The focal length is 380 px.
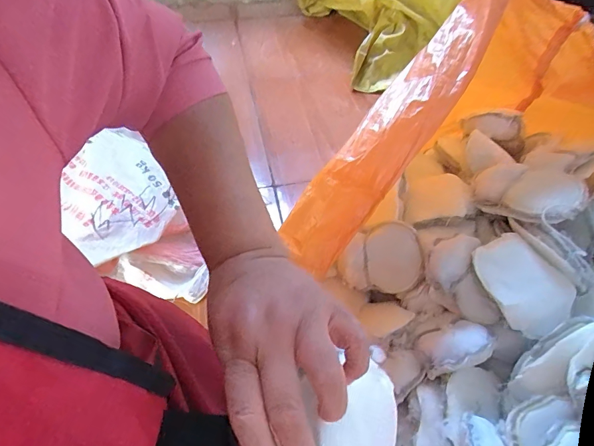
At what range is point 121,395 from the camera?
0.186 metres

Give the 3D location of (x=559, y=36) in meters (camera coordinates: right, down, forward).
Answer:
(0.461, -0.327, 0.670)

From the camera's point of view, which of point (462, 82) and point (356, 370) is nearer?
point (356, 370)

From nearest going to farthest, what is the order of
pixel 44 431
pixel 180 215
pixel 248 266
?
pixel 44 431 < pixel 248 266 < pixel 180 215

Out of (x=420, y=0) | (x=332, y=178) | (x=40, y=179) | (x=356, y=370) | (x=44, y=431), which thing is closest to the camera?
(x=44, y=431)

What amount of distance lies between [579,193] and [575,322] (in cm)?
22.5

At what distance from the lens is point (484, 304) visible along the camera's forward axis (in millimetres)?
645

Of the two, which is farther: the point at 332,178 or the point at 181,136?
the point at 332,178

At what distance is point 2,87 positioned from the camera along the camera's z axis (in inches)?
6.48

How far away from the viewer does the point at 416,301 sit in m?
0.729

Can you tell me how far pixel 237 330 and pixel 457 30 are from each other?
24.99 inches

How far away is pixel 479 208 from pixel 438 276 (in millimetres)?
166

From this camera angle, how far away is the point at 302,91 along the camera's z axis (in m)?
1.517

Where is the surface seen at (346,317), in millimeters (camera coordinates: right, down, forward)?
(32, 60, 241)

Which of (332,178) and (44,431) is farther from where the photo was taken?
(332,178)

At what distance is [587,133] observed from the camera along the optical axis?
792 millimetres

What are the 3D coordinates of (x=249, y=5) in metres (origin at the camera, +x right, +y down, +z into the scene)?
(-0.227, -1.042, 1.818)

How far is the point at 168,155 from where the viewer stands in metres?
0.310

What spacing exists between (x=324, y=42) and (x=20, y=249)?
1.717 meters

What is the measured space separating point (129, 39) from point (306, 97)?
4.265ft

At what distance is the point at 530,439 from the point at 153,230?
2.466 feet

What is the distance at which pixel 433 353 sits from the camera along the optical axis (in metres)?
0.632

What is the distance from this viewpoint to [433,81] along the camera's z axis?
609 millimetres
